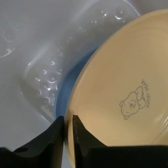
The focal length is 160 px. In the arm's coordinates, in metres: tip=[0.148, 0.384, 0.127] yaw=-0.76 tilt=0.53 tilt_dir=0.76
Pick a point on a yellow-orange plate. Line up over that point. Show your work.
Yellow-orange plate: at (138, 93)
Going straight down, the gripper lands at: (68, 119)
Error right in the image ~ 0.077 m
Error up in the image ~ 0.014 m
Image right, in the arm's axes = (cos(yaw), sin(yaw)) = (cos(-0.76), sin(-0.76)) = (0.725, -0.689)
Image up, in the arm's axes = (-sin(yaw), cos(yaw)) = (0.689, 0.725)
Move = error right * image right + error up * image up = 0.077 * (0.725, -0.689) + 0.014 * (0.689, 0.725) = (0.065, -0.043) m
Goal = tip + move = (0.148, 0.384) + (0.065, -0.043) = (0.213, 0.341) m
Distance to move = sqrt(0.065**2 + (-0.043)**2) = 0.078 m
Lined up before moving (within 0.02 m)? 0.078 >= 0.02, so no
